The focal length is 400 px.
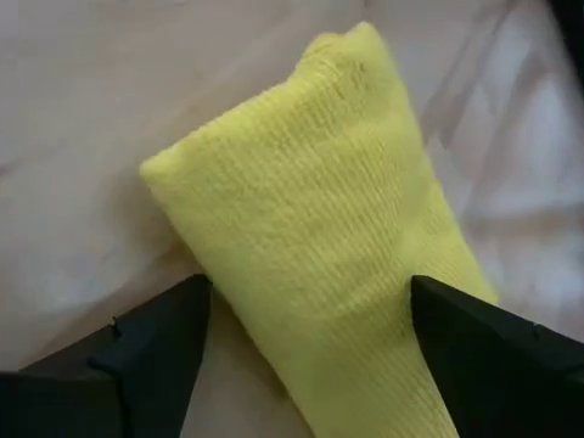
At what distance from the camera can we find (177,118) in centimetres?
11.2

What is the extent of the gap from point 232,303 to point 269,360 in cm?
2.3

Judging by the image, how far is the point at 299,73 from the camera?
0.314 ft

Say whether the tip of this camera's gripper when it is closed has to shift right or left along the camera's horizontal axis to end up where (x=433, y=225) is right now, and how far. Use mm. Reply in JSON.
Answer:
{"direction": "right", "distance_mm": 38}

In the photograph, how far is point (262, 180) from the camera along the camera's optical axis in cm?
9.0

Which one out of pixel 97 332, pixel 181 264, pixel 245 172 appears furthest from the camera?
pixel 181 264

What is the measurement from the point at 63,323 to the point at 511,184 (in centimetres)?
26.1

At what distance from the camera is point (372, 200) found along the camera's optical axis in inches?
4.07

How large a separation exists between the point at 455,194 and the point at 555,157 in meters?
0.168

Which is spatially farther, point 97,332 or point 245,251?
point 245,251

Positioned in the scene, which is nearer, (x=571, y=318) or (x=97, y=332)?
(x=97, y=332)

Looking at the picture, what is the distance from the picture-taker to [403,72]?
0.631 ft

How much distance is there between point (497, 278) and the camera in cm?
22.9

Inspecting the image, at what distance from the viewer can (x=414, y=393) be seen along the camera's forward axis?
11.4 cm

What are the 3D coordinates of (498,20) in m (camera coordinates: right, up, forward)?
(0.142, 0.138, 0.277)

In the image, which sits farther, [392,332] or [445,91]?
[445,91]

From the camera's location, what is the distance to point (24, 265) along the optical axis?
85mm

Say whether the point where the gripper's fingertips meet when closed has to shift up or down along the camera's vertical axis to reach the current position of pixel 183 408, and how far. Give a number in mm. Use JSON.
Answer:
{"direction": "down", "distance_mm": 19}

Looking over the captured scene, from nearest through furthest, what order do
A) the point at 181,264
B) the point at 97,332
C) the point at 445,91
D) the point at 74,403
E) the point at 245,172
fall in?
the point at 74,403, the point at 97,332, the point at 245,172, the point at 181,264, the point at 445,91

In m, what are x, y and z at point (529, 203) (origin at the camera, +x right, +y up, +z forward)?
(0.161, 0.010, 0.273)

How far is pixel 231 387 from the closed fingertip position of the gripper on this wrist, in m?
0.038

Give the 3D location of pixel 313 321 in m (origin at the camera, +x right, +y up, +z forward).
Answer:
(0.005, -0.026, 0.101)

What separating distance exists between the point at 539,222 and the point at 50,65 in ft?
0.984

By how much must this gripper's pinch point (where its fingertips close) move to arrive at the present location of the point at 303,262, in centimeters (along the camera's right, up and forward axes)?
(-0.3, 0.9, -1.3)

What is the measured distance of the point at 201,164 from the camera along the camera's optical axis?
0.086 metres
